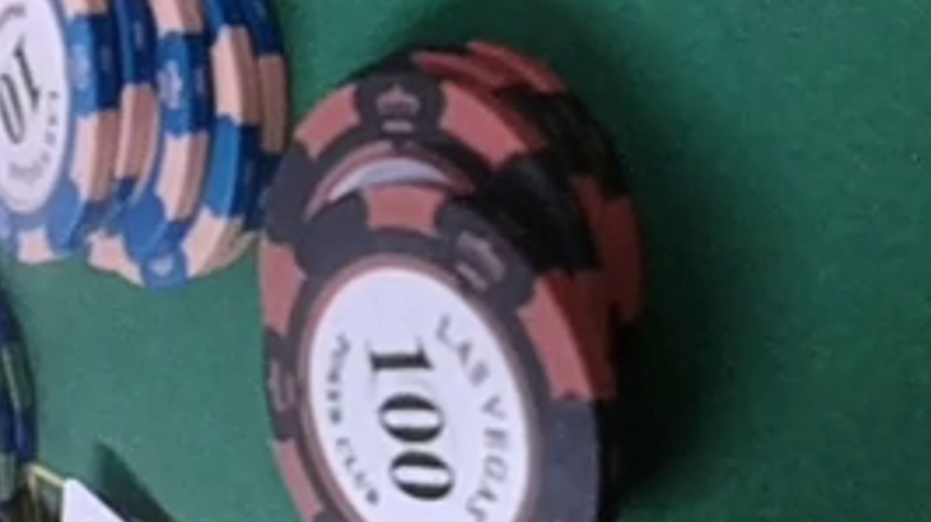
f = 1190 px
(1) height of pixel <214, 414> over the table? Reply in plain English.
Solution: Its height is 0.00m.
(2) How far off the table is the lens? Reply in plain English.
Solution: It's 0.08m up.
